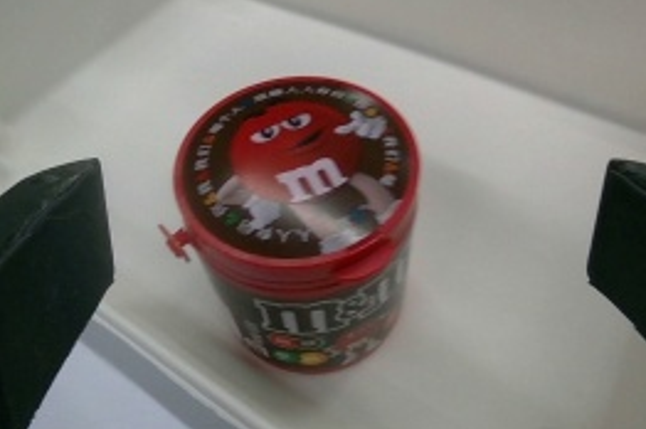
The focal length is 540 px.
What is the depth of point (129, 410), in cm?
17.5
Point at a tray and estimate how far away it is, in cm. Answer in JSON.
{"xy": [575, 35], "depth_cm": 22.5}
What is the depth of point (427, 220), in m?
0.212
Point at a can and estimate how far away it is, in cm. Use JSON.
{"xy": [297, 161], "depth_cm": 13.5}
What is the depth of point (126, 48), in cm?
29.3
